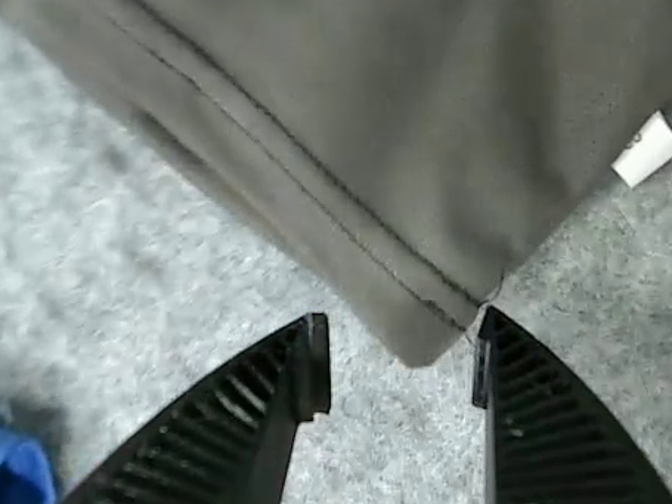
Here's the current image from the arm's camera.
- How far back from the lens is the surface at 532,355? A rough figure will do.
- I'd estimate 11 cm.
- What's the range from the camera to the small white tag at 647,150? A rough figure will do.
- I'd say 14 cm.
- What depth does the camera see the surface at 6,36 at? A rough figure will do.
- The surface at 6,36 sits about 16 cm away.
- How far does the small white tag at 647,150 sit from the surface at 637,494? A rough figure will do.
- Approximately 9 cm.
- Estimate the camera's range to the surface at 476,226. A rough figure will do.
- Around 15 cm.
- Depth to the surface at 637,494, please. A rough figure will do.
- Looks like 8 cm.
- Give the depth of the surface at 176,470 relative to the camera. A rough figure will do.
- 9 cm from the camera.
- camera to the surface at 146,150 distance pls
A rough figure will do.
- Roughly 17 cm from the viewpoint.
